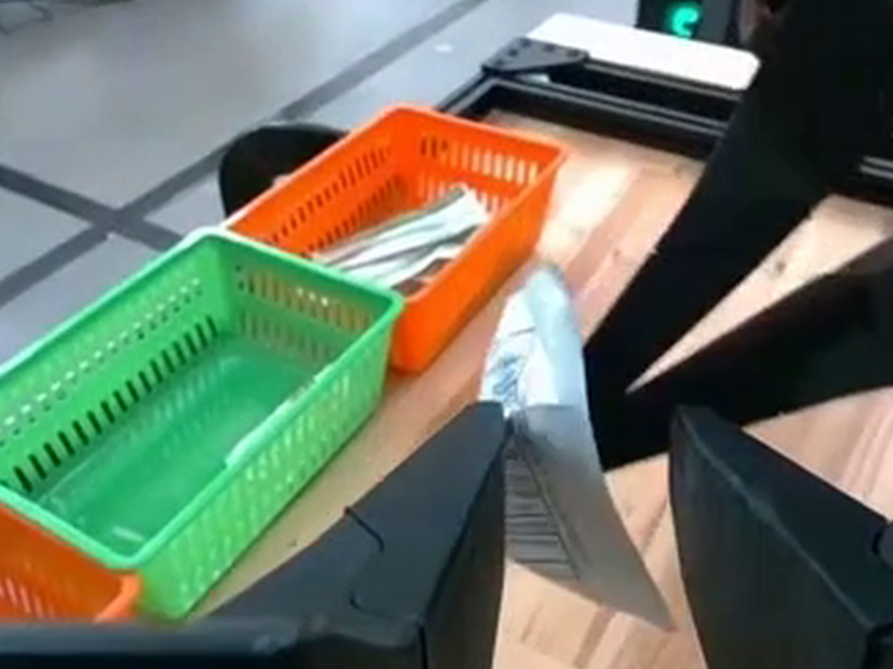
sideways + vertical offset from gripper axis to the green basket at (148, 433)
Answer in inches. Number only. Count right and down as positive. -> (-6.7, 4.9)
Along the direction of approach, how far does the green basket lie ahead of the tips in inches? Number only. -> 9.3
